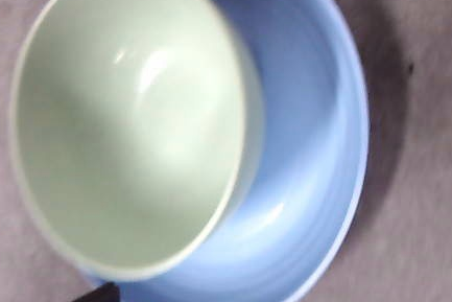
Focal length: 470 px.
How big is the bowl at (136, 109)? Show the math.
Physical size: about 13.5 cm
Edge pixels: (32, 215), (226, 19)
Size in the image = sqrt((226 - 32)^2 + (215 - 19)^2) = 276 px
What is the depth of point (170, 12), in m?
0.233
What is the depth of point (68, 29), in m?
0.233
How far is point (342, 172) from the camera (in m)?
0.221
